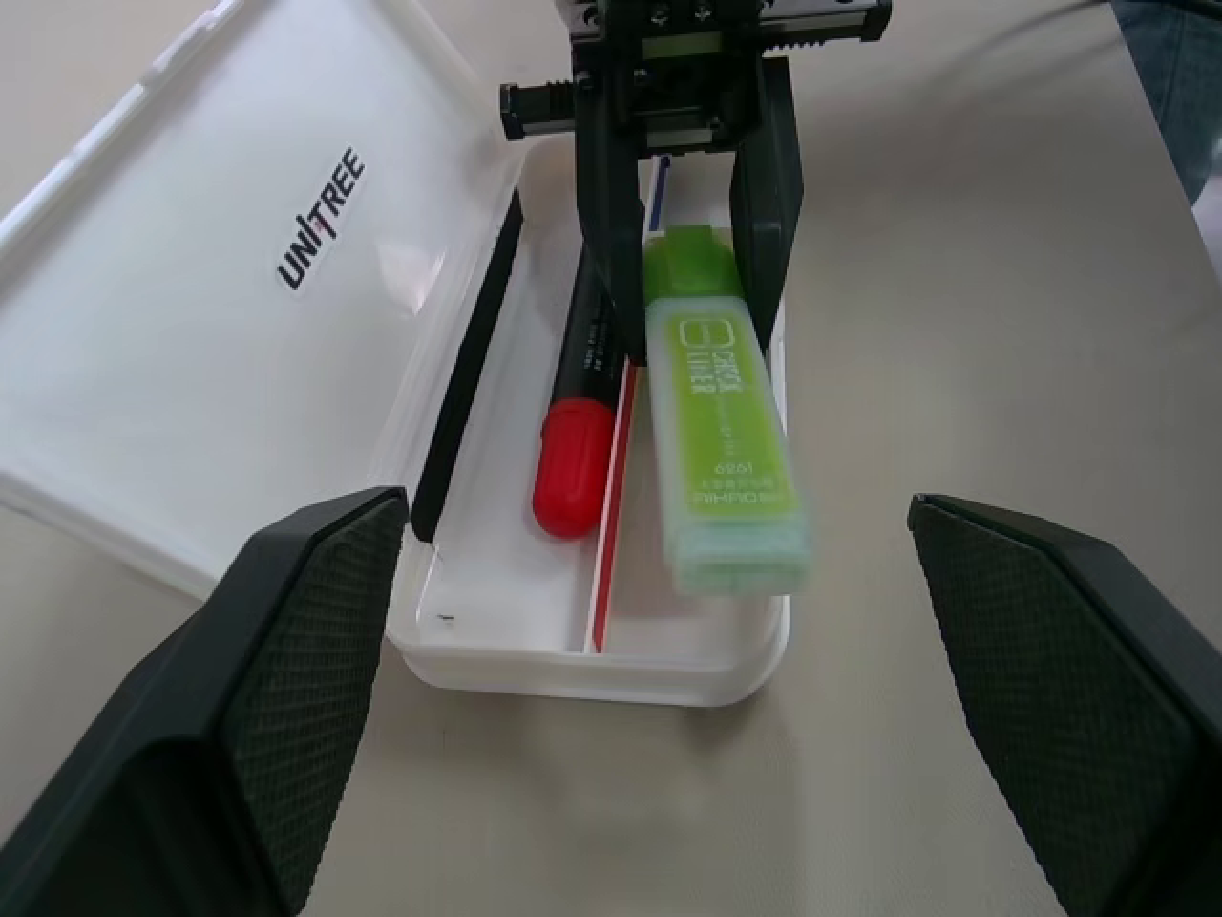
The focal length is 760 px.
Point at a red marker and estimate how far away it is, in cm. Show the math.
Position in the image: (579, 428)
Edges: (552, 390), (616, 400)
Span in the image = sqrt((616 - 552)^2 + (400 - 390)^2) = 65 px
True span ≈ 1.8 cm
Distance from the camera = focal length * true span / span in the image = 760 * 1.8 / 65 = 21.0 cm
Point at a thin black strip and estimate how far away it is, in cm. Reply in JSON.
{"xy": [464, 381], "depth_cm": 21.8}
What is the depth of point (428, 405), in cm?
20.5
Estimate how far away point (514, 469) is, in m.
0.214
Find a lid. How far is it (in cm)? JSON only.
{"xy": [239, 277], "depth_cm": 16.7}
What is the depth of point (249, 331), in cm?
16.6
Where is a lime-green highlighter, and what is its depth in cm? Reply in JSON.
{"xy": [736, 530], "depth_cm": 13.2}
